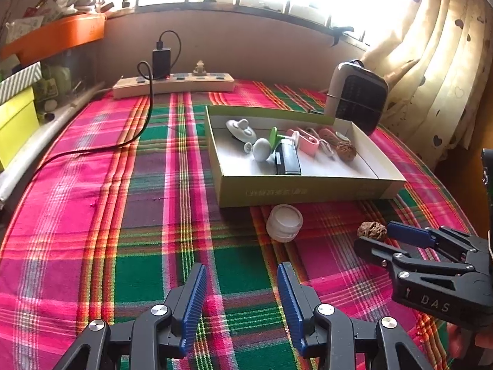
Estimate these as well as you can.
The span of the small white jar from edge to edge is 27 mm.
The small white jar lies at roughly 162 mm from the camera.
